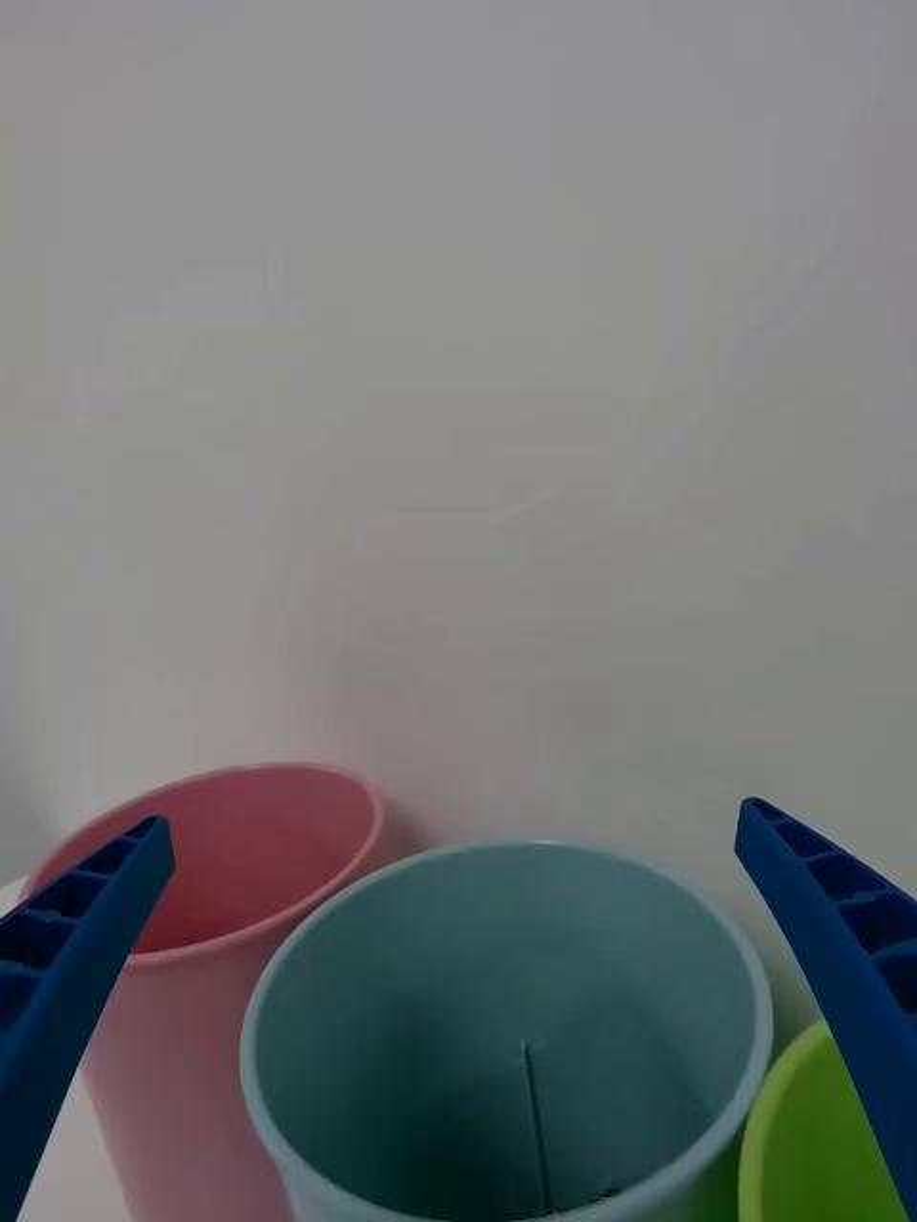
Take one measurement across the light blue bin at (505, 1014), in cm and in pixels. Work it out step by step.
Actual size ≈ 15.9 cm
Edges: (243, 1032), (772, 1032)
Apparent size = 772 - 243 = 529 px
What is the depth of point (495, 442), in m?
0.304
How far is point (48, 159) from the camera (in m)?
0.452
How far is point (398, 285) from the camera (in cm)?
31.3
